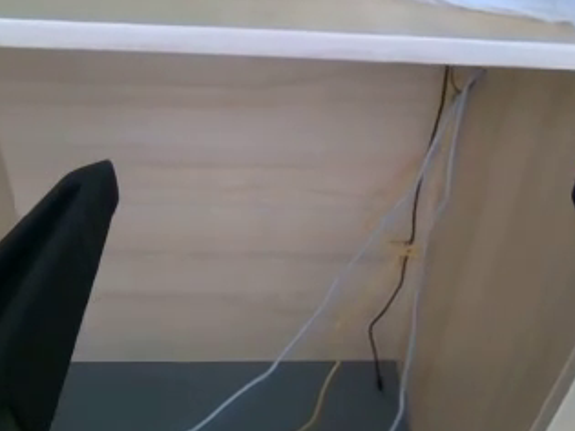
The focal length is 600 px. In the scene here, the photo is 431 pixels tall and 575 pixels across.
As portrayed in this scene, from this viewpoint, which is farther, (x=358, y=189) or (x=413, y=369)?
(x=413, y=369)

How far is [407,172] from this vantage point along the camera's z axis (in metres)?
0.966

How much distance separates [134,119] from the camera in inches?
35.31

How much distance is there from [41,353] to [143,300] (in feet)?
3.602

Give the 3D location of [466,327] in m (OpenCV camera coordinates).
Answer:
(0.265, 0.167, 0.871)

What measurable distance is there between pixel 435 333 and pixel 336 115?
1.340ft

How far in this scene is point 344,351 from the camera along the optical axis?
1.240 m

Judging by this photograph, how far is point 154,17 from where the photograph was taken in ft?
1.239

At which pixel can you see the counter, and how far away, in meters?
[179,21], 0.375 meters

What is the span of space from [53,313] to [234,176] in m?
0.874

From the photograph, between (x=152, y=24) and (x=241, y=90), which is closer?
(x=152, y=24)

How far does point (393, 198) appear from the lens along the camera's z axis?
3.277ft

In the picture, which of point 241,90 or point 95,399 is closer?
point 241,90

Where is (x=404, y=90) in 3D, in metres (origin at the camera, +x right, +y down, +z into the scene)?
(0.173, -0.186, 0.872)

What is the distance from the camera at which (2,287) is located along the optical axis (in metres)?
0.095

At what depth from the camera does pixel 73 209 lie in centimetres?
11.0

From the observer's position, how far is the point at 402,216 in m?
1.013

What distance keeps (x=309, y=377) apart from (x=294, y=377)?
0.098ft
